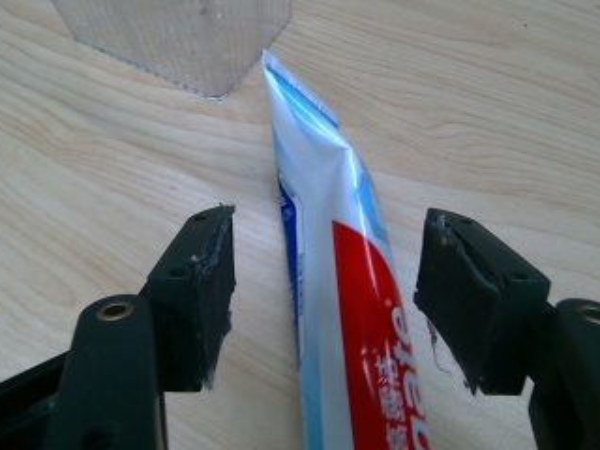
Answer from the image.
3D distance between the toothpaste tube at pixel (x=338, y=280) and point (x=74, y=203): 125 mm
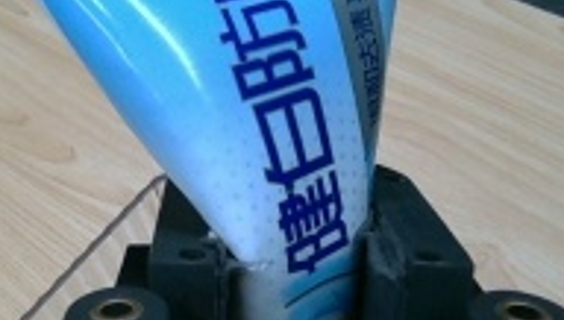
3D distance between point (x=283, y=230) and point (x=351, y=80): 21 mm
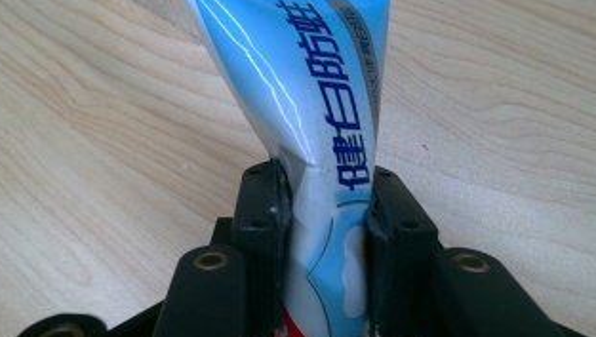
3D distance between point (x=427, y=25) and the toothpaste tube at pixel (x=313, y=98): 130 mm
